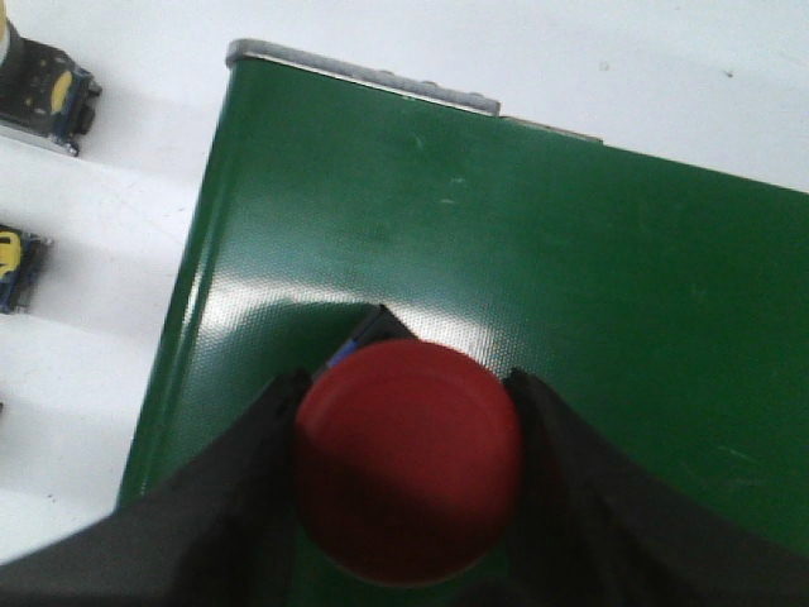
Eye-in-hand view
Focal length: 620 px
- How far is the red button at (x=407, y=476) from where the picture was taken in millimeters?
- 97 millimetres.
- How wide is the red button at (x=407, y=476), for grasping purposes in millimeters?
- 38 millimetres.
- In three-dimensional space, how far apart are the long green belt at (x=531, y=292) and the red button at (x=407, y=476) in millimeters?
- 95 millimetres.
